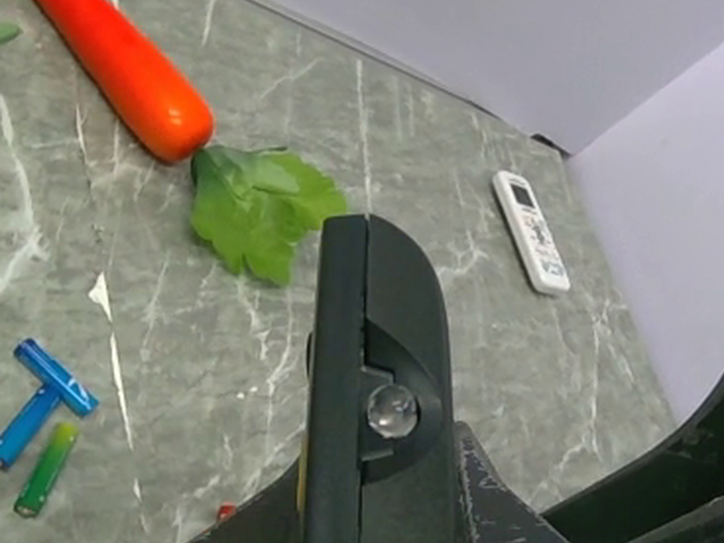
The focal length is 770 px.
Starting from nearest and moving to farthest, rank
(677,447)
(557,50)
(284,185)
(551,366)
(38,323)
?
(677,447) < (38,323) < (284,185) < (551,366) < (557,50)

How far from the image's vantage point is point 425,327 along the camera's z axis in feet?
0.258

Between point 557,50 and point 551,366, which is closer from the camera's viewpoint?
point 551,366

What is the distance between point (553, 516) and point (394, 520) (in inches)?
6.54

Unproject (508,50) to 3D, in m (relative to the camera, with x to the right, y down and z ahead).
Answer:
(0.152, -0.227, 0.806)

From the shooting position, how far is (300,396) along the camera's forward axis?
46.2cm

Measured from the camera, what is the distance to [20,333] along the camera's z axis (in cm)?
37.5

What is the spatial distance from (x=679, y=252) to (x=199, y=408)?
0.628 metres

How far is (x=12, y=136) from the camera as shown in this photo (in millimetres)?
435

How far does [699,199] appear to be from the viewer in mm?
840

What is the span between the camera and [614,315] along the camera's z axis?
806 mm

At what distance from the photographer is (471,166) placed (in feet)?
2.513

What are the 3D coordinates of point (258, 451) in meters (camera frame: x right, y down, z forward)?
(-0.056, 0.099, 0.422)

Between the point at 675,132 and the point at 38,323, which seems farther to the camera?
the point at 675,132

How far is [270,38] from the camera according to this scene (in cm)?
65.2

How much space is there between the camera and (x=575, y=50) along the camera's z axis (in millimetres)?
824

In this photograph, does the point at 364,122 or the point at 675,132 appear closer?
the point at 364,122

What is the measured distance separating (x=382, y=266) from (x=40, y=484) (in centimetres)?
30.2

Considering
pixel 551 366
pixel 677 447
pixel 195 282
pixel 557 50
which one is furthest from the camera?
pixel 557 50

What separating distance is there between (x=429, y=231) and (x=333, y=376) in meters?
0.582

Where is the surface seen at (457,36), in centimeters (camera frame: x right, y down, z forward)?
(9.6, -23.1, 78.0)

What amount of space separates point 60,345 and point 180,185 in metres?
0.145

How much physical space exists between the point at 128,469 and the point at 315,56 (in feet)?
1.393
